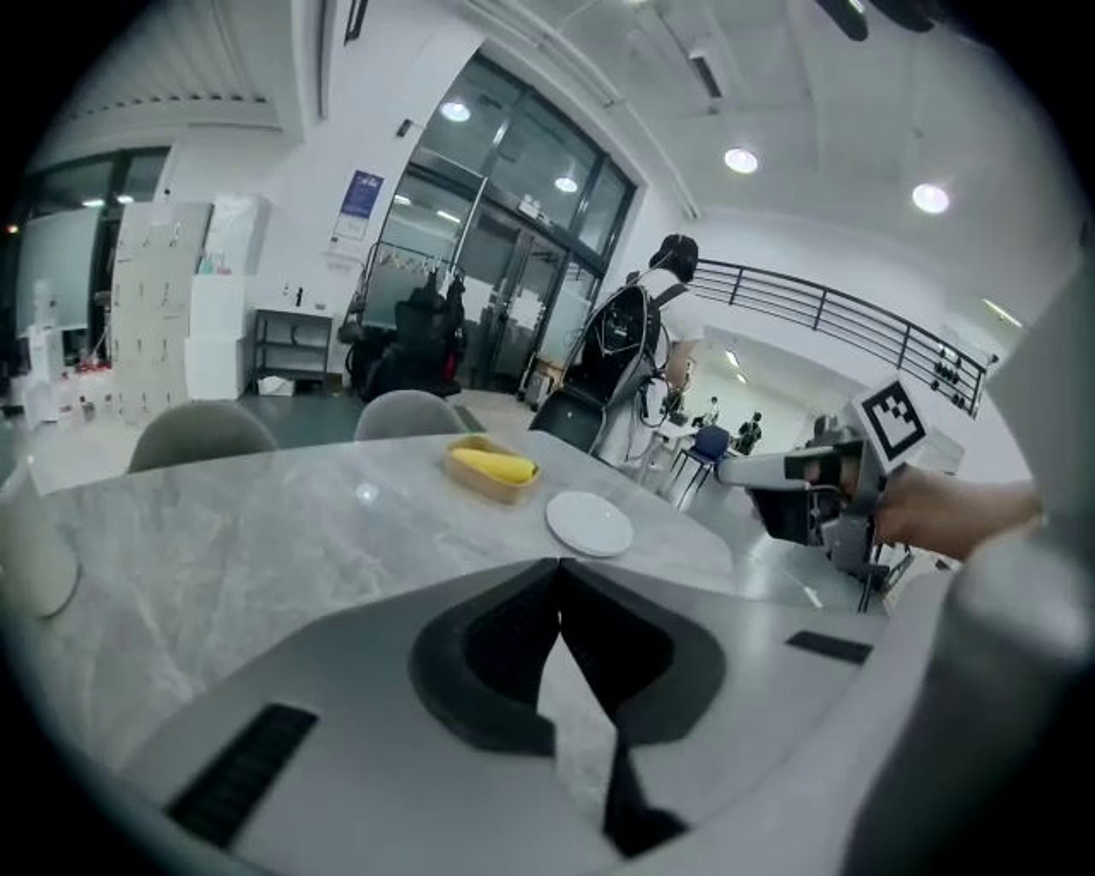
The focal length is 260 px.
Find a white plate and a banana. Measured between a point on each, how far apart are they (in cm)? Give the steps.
White plate: pixel (589, 520), depth ≈ 46.2 cm
Banana: pixel (491, 466), depth ≈ 45.2 cm
Offset across the image ≈ 20.4 cm
Depth offset = 46.2 − 45.2 = 1.0 cm
Straight-line distance = √(offset across the image² + depth offset²) = √(20.4² + 1.0²) = 20.4 cm
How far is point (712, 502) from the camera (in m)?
3.102
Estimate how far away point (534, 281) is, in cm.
369.5
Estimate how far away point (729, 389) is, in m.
4.523
